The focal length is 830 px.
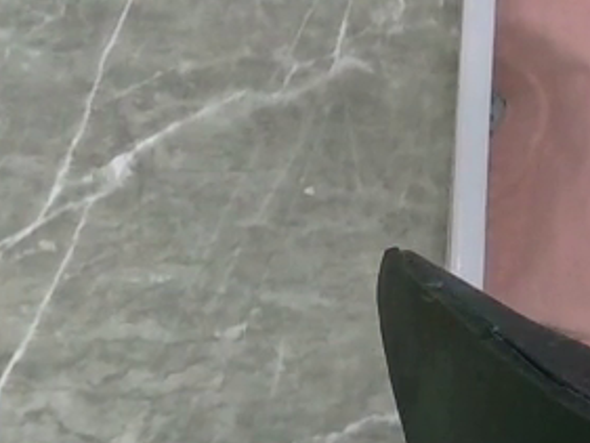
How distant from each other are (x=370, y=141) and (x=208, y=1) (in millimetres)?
118

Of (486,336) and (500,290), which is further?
(500,290)

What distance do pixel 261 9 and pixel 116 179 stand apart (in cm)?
12.5

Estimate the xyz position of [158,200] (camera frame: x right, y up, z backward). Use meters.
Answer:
(-0.072, 0.011, -0.430)

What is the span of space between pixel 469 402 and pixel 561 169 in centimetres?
34.1

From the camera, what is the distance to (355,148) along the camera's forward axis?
18.03 inches

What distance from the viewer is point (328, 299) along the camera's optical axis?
444mm

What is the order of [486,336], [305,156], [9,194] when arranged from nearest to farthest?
1. [486,336]
2. [9,194]
3. [305,156]

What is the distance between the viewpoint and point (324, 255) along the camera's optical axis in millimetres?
446

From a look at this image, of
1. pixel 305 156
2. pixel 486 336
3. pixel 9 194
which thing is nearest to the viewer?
pixel 486 336

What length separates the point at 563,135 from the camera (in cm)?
43.3

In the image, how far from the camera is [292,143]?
0.450m

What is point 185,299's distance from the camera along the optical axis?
427 millimetres

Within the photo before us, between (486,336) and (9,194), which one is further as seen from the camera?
(9,194)

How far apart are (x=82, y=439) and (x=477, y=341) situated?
1.109ft

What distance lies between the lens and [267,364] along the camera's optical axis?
1.419 feet

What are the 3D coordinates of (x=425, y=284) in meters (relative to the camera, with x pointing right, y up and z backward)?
(0.019, -0.009, -0.130)

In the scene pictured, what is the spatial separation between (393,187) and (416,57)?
0.250 ft

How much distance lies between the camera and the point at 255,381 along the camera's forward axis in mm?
430

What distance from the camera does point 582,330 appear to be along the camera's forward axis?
42.2 centimetres

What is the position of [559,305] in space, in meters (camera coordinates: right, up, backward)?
(0.125, -0.040, -0.423)

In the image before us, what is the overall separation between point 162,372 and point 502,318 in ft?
1.071
